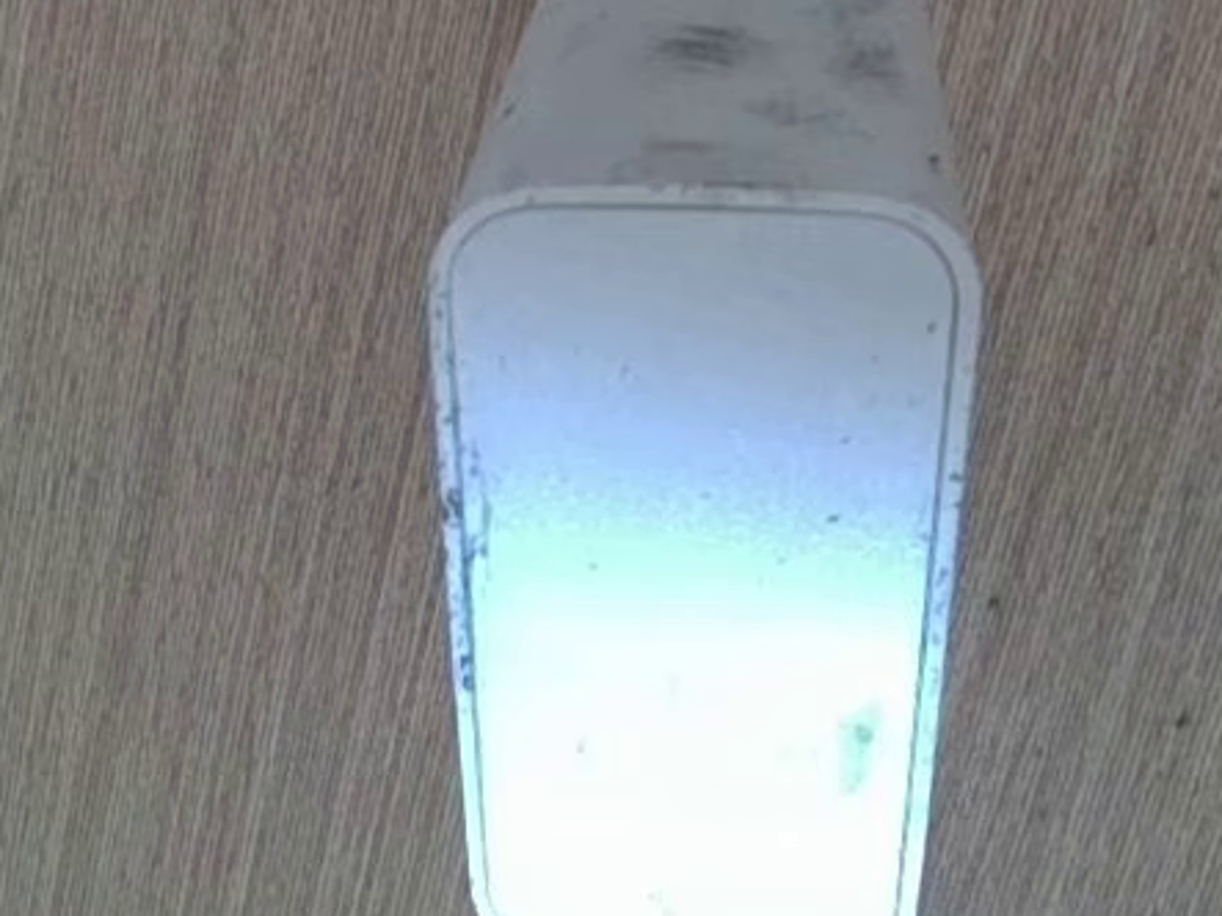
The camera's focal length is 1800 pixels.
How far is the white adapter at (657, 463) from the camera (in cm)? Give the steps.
Physical size ≈ 2.9 cm
Edge pixels: (442, 463), (964, 463)
Size in the image = 964 - 442 = 522 px
Distance = focal length * physical size / size in the image = 1800 * 2.9 / 522 = 10.0 cm
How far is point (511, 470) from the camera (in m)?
0.101
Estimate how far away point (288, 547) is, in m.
0.154
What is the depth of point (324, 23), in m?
0.147
